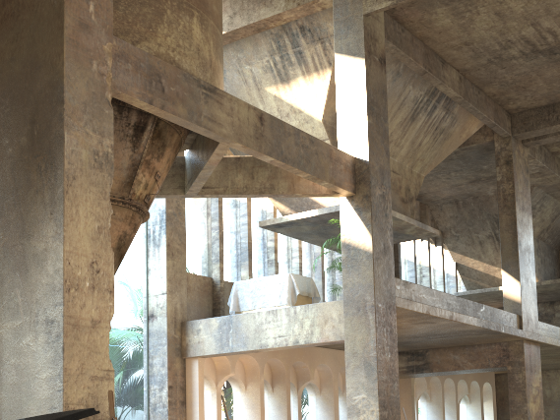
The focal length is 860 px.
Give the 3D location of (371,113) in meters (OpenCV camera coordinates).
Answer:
(1.55, -1.60, 14.96)

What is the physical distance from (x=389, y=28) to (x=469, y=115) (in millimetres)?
5011

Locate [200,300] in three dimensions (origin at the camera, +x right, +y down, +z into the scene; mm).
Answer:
(-1624, 1843, 17658)

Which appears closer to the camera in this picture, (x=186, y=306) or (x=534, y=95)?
(x=186, y=306)

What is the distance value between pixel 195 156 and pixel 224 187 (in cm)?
97

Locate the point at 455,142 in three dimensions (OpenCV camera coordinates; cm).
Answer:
(417, -159, 2087)

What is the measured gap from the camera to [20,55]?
910 centimetres

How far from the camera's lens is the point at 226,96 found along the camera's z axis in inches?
479

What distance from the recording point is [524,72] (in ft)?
62.3

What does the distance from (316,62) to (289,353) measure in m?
6.36

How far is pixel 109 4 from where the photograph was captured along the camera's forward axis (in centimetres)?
934

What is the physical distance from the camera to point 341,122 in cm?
1513

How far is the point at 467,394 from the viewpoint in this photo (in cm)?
2744

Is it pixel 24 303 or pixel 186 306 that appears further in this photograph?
pixel 186 306

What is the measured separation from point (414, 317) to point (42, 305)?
901 cm

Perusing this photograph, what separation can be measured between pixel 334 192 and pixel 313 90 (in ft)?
10.6

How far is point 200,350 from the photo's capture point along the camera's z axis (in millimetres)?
16493

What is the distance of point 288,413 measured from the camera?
18691 millimetres

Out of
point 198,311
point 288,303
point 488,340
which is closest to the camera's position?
point 288,303

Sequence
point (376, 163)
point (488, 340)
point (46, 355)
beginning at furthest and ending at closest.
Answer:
point (488, 340), point (376, 163), point (46, 355)

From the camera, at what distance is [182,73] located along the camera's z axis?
1150 cm

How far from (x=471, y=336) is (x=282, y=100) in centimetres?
661

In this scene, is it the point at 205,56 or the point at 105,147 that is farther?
the point at 205,56
